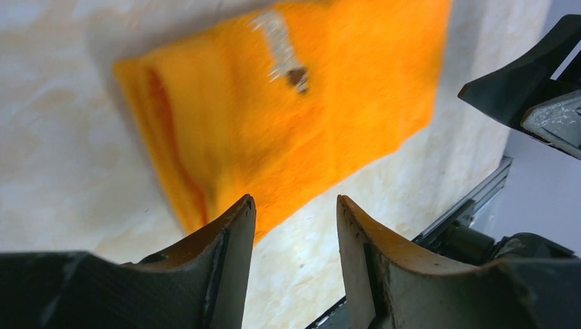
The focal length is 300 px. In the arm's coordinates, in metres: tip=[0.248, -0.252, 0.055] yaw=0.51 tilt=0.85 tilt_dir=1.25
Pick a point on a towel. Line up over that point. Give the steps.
Towel: at (275, 101)
Going straight down, the gripper lands at: (259, 183)
Gap right in the image ≈ 0.005 m
Gap up in the image ≈ 0.048 m
Image right, in the arm's axes = (cos(yaw), sin(yaw)) = (cos(0.51), sin(0.51)) = (0.873, 0.488)
Image up, in the arm's axes = (-sin(yaw), cos(yaw)) = (-0.488, 0.873)
Move = gap right × image right + gap up × image up = 0.005 × (0.873, 0.488) + 0.048 × (-0.488, 0.873) = (-0.019, 0.044) m
Target = tip + move = (0.248, -0.252) + (-0.019, 0.044) = (0.229, -0.208) m
Length of the move = √((-0.019)² + 0.044²) = 0.048 m
Lined up before moving (within 0.02 m)? 0.048 ≥ 0.02, so no
